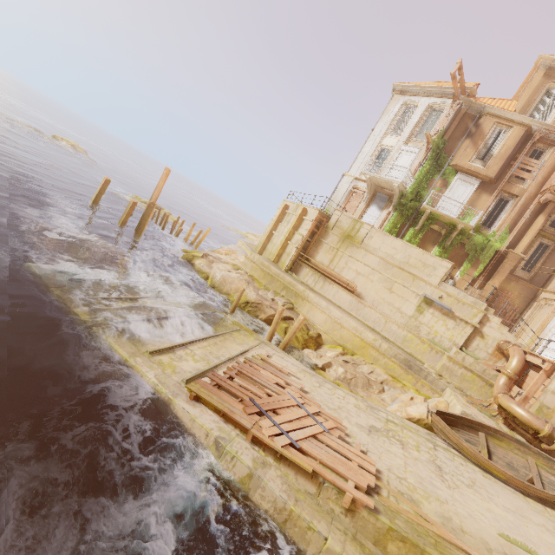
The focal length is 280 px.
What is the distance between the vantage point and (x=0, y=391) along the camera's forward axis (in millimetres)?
6238

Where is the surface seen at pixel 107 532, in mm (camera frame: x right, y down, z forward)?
(-2965, 4428, 4828)

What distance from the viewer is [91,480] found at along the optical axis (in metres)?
5.38

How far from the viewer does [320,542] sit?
559 cm

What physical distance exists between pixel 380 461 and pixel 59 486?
7.67 meters

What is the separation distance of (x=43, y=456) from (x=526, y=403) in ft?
53.2

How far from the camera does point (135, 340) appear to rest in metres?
8.81

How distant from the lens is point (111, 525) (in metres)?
4.93

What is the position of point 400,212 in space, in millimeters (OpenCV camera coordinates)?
(9624, -5135, 21766)

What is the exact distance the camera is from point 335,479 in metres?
6.32

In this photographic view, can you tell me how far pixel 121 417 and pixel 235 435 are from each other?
2.88m

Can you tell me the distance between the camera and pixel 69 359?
7.70 m

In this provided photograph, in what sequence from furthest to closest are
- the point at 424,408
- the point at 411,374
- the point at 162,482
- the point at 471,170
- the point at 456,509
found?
the point at 471,170 > the point at 411,374 > the point at 424,408 > the point at 456,509 > the point at 162,482

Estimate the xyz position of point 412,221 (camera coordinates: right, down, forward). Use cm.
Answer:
(1058, -439, 2178)

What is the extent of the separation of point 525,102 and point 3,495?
30.9 meters

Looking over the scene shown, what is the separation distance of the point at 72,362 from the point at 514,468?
15033mm

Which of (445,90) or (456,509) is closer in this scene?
(456,509)

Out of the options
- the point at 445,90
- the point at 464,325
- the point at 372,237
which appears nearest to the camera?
the point at 464,325

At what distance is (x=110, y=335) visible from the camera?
8.36 metres

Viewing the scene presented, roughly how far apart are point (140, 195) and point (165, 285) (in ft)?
115

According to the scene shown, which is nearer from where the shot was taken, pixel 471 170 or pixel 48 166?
pixel 471 170

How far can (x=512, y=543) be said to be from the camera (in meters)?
6.68

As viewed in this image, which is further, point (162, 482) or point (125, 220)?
point (125, 220)
